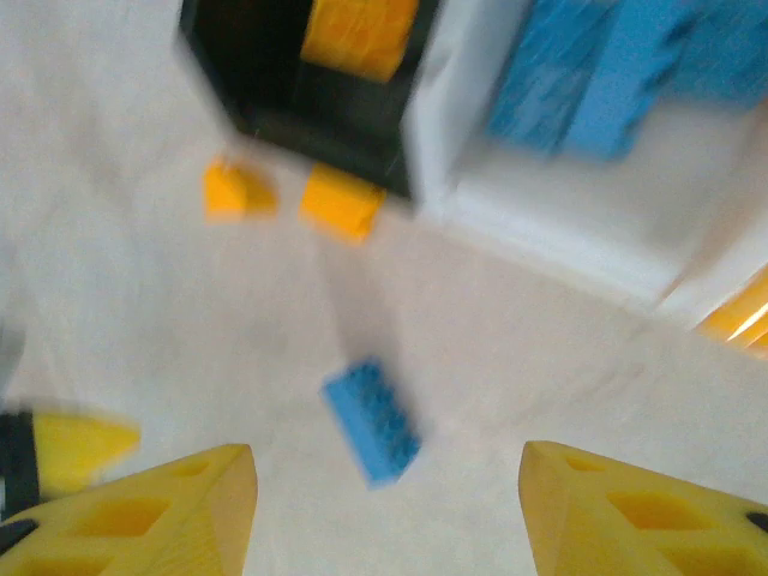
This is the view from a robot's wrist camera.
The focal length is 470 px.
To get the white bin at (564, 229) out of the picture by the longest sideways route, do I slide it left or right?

left

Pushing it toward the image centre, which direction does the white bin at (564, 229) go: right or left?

left

